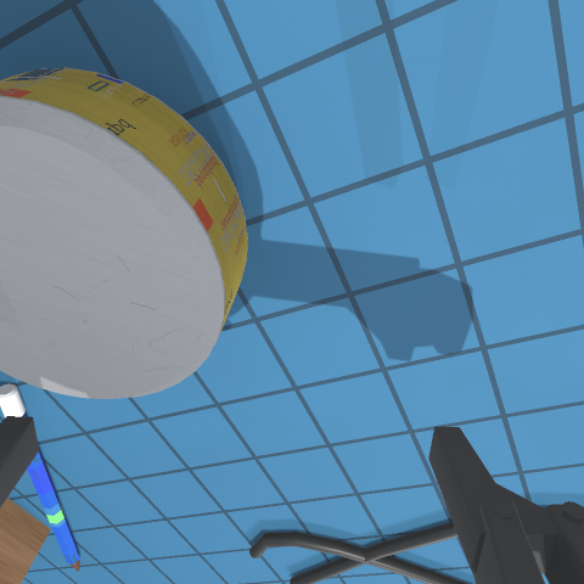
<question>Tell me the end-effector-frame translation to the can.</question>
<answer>Left: 35 millimeters, up: 56 millimeters, forward: 0 millimeters</answer>
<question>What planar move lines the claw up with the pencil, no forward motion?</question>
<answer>Left: 97 millimeters, down: 79 millimeters</answer>
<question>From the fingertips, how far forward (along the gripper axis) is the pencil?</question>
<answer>71 millimeters</answer>
